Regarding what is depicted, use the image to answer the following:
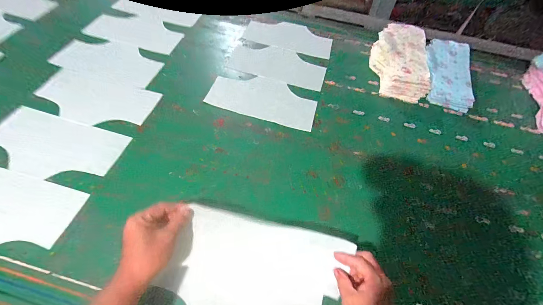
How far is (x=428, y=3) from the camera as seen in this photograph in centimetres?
134.7

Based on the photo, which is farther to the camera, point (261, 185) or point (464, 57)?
point (464, 57)

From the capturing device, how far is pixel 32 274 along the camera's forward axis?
0.474 metres

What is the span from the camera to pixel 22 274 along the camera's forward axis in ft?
1.562

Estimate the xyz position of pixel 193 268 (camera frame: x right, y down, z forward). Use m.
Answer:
(-0.154, 0.229, 0.494)

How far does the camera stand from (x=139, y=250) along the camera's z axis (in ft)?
1.233

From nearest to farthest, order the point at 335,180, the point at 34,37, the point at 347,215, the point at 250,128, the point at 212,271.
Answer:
the point at 212,271
the point at 347,215
the point at 335,180
the point at 250,128
the point at 34,37

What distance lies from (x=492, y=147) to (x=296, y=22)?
2.659 feet

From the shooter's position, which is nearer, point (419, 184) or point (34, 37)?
point (419, 184)

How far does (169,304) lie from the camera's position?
461mm

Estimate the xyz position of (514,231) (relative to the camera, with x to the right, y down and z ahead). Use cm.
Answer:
(57.3, 18.5, 59.2)

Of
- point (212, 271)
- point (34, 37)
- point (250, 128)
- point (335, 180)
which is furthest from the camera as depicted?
point (34, 37)

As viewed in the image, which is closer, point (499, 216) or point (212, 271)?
point (212, 271)

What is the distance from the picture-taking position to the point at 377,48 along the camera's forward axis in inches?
33.92

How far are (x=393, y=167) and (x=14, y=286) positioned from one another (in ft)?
2.792

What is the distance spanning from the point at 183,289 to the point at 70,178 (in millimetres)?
368

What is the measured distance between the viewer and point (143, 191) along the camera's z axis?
1.931 feet

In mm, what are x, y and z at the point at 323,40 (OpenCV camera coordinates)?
(198, -423, 950)

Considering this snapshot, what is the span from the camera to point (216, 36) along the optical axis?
933 millimetres

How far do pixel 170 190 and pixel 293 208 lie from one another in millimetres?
293

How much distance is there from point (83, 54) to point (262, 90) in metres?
0.603

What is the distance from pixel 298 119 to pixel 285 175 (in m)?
0.191

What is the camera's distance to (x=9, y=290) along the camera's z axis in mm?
465
